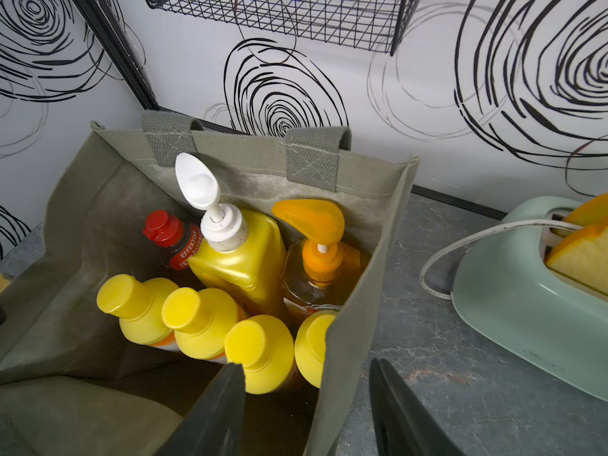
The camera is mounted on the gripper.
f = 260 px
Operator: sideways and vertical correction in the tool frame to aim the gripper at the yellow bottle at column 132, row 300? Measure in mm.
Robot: 132 millimetres to the left / 44 millimetres down
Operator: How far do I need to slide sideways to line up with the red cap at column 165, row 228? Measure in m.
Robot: 0.136 metres to the left
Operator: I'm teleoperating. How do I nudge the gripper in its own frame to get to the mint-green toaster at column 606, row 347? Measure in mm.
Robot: 287 millimetres to the right / 118 millimetres down / 110 millimetres forward
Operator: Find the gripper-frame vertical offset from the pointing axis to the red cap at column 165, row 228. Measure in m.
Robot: 0.022 metres down
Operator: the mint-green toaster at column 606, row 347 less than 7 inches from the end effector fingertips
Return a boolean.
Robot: false
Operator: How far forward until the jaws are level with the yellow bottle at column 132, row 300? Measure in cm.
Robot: 8.6 centimetres
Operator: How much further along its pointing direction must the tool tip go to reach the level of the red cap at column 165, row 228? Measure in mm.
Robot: 153 millimetres
